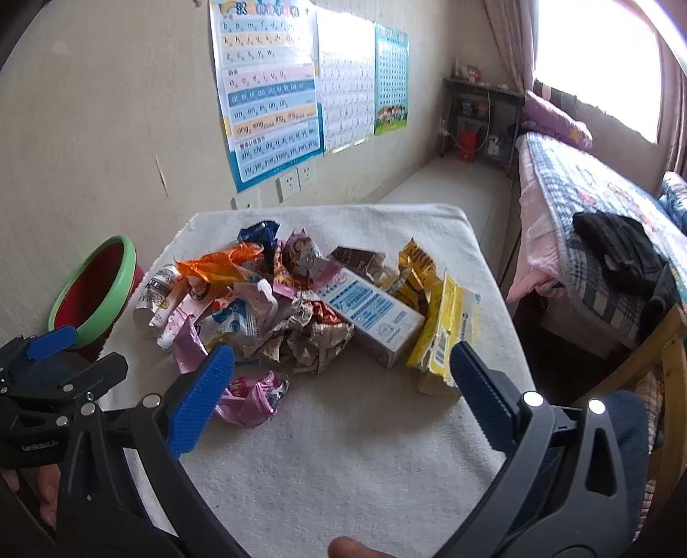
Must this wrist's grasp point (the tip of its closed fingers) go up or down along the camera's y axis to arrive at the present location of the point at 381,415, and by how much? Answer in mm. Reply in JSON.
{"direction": "down", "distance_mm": 95}

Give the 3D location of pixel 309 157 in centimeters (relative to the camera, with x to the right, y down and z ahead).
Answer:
(-11.1, -39.3, 86.8)

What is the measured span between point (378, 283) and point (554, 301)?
0.33 meters

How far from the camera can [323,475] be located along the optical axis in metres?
0.17

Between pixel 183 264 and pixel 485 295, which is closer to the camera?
pixel 183 264

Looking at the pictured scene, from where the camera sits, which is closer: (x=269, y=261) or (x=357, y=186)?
(x=269, y=261)

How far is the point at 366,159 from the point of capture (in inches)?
46.24

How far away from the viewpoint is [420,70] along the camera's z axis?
1264mm

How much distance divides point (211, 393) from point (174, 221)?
614 millimetres

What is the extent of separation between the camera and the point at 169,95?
1.297ft

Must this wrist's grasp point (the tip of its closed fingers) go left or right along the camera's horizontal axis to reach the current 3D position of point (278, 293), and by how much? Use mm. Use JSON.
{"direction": "left", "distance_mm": 63}

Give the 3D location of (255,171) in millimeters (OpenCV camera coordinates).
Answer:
(-251, -284, 707)

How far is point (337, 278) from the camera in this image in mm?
285

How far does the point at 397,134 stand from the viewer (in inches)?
53.11

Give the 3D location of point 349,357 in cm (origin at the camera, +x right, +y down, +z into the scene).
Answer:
(0.8, 8.9, 25.6)

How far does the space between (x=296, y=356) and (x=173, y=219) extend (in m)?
0.53

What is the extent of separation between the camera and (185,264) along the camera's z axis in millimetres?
276

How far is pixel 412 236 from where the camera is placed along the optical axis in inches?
16.02

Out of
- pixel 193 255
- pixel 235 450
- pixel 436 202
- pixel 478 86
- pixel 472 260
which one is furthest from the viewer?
pixel 478 86

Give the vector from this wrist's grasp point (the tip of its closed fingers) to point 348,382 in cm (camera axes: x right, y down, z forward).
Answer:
(0.5, 7.1, 10.7)

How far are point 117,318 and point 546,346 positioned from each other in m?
0.72

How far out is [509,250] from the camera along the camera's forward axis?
0.81 m

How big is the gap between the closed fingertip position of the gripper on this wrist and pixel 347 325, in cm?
9.6

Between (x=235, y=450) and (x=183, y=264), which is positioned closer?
(x=235, y=450)

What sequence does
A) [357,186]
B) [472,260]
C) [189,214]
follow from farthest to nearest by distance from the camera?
[357,186]
[189,214]
[472,260]

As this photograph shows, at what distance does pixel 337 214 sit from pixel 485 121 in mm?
2189

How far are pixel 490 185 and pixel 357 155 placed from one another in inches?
45.62
